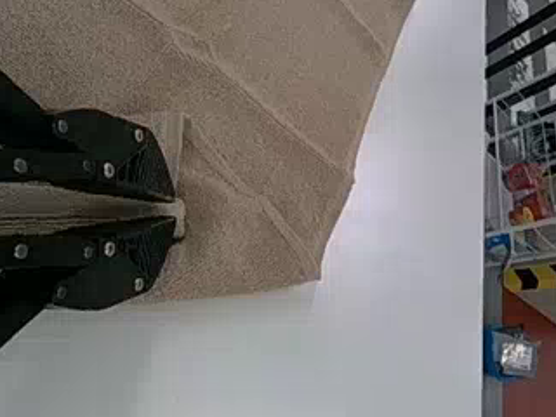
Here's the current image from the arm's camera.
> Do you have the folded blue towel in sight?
No.
> Give me the depth of the towel at (268, 131). Tell me briefly. Don't guess: give absent if it isn't shown.
29.9cm, roughly.
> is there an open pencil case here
No.
